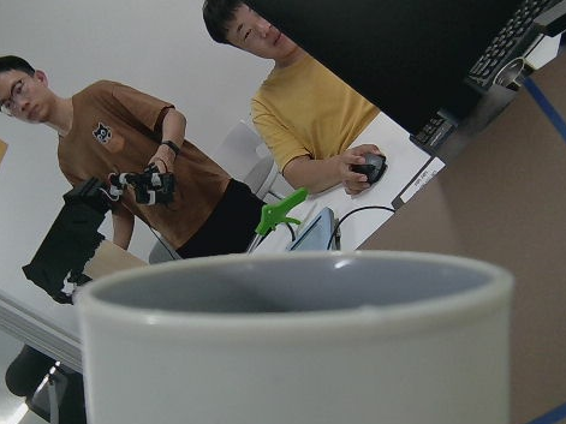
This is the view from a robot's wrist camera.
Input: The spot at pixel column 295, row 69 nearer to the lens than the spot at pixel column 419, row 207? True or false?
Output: false
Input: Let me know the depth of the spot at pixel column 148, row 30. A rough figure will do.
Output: 2.6 m
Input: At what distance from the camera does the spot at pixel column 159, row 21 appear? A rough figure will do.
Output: 2.6 m
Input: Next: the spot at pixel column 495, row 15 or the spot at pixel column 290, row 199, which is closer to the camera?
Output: the spot at pixel column 495, row 15
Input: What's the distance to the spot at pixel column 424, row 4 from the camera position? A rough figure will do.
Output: 0.7 m
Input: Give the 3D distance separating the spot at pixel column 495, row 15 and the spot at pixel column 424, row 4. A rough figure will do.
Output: 0.1 m
